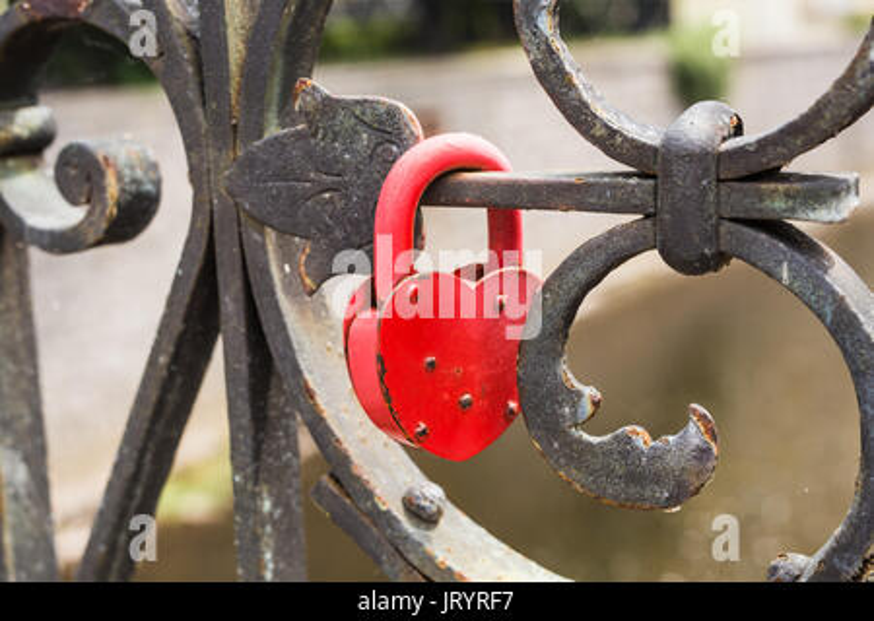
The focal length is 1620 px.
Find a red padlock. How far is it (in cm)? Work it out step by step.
Pixel: (439, 317)
Edges: (439, 453), (447, 134)
Apparent size = √((447 − 439)² + (453 − 134)²) = 319 px
Real size ≈ 10.3 cm
Depth = focal length × real size / apparent size = 1620 × 10.3 / 319 = 52.3 cm
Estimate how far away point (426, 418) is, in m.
0.53
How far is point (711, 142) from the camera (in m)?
0.47
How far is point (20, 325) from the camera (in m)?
0.71
